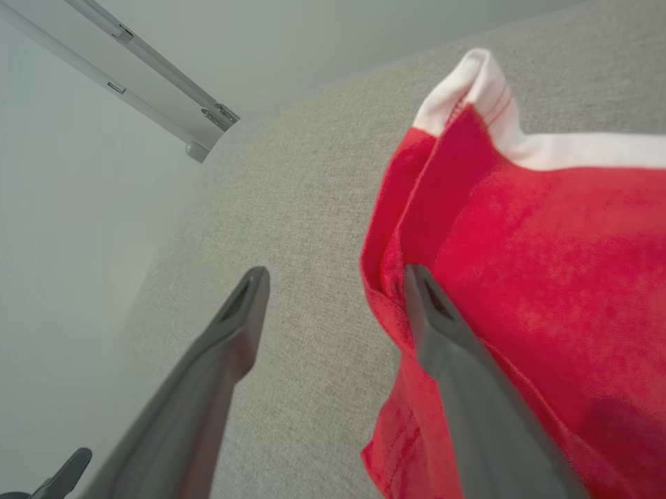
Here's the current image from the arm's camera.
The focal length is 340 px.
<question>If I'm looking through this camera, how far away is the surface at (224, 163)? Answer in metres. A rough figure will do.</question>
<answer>approximately 0.42 metres</answer>
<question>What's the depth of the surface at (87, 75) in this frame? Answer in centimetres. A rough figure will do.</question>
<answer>approximately 72 centimetres</answer>
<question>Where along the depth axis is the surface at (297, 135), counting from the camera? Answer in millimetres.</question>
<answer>approximately 334 millimetres</answer>
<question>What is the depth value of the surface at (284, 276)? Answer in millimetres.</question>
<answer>approximately 248 millimetres</answer>
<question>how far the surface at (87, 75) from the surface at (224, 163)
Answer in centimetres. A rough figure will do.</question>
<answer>approximately 57 centimetres</answer>
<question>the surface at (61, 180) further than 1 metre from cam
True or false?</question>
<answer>false</answer>
